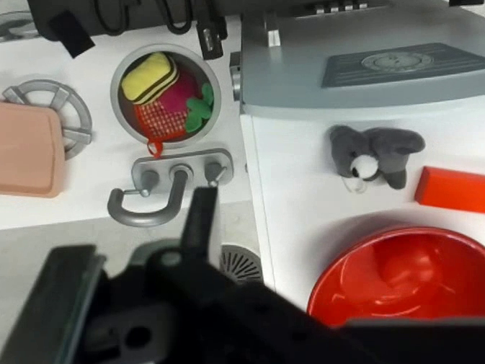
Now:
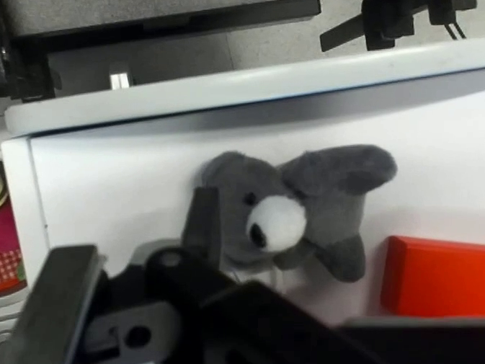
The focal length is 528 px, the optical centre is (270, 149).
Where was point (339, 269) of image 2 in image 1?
[393, 184]
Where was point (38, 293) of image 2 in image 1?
on the gripper
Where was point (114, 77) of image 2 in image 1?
[270, 33]
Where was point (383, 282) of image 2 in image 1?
[416, 189]
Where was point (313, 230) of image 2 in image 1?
[382, 167]
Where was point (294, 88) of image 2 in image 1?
[378, 116]
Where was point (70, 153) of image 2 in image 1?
[270, 122]
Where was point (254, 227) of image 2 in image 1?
[353, 168]
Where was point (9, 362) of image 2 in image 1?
on the gripper
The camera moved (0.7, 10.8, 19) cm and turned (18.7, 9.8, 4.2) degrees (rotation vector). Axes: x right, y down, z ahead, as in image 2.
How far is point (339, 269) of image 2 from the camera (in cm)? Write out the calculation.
In image 1: (393, 184)
Lens distortion: small
With the camera's turn undone = (393, 184) rotated by (-18.7, -9.8, -4.2) degrees = (314, 358)
Disparity in y = 358 - 269 = 89 px
Pixels from centre = 358 - 149 = 209 px
Depth = (focal length · move down - pixels from centre · move ahead) / disparity = (528 · 10.8 - 209 · 19) / 89 = (5702.4 - 3971) / 89 = 1731.4 / 89 = 19.5 cm
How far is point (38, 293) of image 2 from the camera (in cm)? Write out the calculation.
In image 1: it moves with the camera, so can't triangulate
Estimated depth ≈ 10.2 cm
